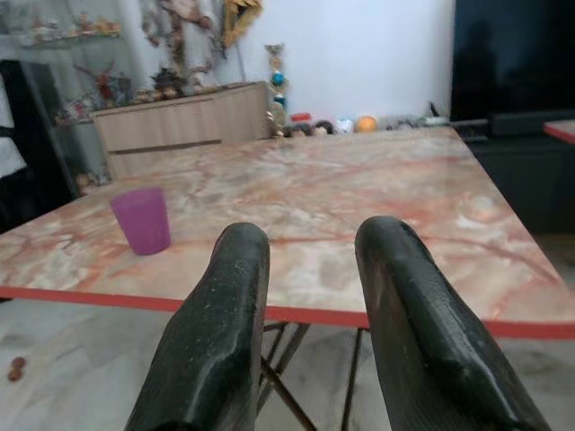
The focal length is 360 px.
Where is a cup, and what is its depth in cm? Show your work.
Position in the image: (142, 221)
Opposite edges: (120, 226), (167, 217)
Apparent size = √((167 − 120)² + (226 − 217)²) = 48 px
Real size ≈ 6.1 cm
Depth = focal length × real size ÷ apparent size = 360 × 6.1 ÷ 48 = 45.8 cm
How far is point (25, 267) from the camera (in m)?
0.53
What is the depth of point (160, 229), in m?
0.50
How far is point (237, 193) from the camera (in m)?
0.72
